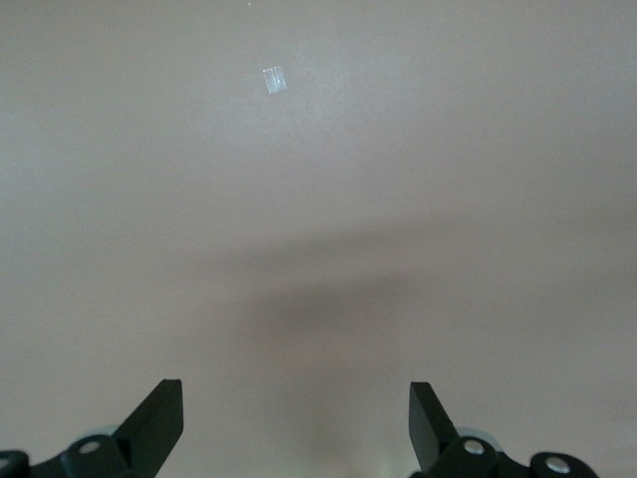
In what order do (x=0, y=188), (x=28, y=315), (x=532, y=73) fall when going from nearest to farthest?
(x=532, y=73) < (x=0, y=188) < (x=28, y=315)

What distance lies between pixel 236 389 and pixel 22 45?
1.791ft

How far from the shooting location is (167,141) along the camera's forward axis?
507mm

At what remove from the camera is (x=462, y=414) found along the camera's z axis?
60.6 centimetres

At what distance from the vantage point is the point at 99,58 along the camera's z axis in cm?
48.2

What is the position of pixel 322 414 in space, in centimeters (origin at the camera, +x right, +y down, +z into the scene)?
(0.2, 27.1, 60.7)

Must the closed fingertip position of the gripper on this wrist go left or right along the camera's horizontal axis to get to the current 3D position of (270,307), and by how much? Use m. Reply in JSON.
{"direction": "left", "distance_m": 0.065}

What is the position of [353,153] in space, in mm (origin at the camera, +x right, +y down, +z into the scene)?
(43, -118, 509)

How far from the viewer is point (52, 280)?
556 millimetres

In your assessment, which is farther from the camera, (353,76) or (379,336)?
(379,336)

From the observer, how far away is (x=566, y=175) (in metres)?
0.514

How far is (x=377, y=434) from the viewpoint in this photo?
616mm

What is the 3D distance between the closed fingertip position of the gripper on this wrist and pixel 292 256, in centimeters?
38.4

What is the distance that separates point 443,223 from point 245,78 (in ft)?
1.064

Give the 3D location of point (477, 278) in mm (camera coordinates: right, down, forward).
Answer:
(223, 50, 550)

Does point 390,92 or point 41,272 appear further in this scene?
point 41,272

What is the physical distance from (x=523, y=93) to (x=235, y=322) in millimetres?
500

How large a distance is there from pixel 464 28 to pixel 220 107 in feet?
1.050

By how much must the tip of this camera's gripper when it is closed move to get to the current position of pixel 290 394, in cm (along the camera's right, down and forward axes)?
(-3.9, 17.4, 43.5)

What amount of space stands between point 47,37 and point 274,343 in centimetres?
49.8

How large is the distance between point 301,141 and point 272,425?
0.440 m

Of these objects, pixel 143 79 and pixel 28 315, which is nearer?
pixel 143 79

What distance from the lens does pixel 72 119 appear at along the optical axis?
50.0 centimetres

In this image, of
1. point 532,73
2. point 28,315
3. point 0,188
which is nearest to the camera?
point 532,73

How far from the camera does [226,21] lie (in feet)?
1.545

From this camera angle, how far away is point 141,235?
538 mm

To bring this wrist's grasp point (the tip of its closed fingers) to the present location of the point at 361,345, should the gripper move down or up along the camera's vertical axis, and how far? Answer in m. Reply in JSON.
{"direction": "down", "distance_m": 0.090}
